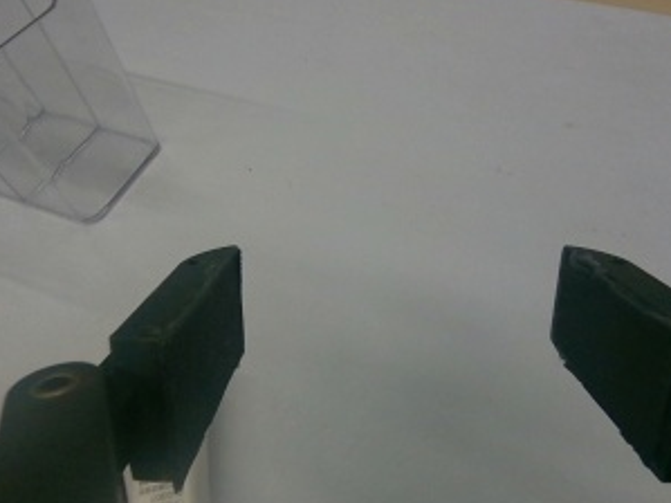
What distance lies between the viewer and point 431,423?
0.173 metres

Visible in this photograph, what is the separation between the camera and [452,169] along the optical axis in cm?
24.0

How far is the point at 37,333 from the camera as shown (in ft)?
0.673

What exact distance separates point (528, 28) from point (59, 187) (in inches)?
10.98

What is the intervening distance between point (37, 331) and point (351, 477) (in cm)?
14.2

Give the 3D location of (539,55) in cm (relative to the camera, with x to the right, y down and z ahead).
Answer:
(12.2, -11.7, 28.5)

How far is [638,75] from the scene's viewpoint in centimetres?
26.9

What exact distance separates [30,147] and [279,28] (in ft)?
0.611

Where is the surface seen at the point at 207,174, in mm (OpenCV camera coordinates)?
(-65, -39, 249)

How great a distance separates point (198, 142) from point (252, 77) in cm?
5.9

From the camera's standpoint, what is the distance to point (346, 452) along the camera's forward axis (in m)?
0.169

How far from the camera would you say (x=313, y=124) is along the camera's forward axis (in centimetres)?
26.5

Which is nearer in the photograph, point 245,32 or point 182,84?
point 182,84

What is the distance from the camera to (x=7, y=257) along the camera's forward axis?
0.229 metres

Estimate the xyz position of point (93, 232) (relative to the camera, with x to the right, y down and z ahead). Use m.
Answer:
(-0.114, -0.009, 0.234)

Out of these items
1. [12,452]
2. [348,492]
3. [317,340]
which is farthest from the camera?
[317,340]

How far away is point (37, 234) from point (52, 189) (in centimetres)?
3.3

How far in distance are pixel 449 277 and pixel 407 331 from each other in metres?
0.032

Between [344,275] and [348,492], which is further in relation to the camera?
[344,275]

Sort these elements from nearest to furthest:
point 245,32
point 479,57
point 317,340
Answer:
point 317,340 → point 479,57 → point 245,32

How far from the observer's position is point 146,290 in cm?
21.3

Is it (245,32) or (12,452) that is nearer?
(12,452)

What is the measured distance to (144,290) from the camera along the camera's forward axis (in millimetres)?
213
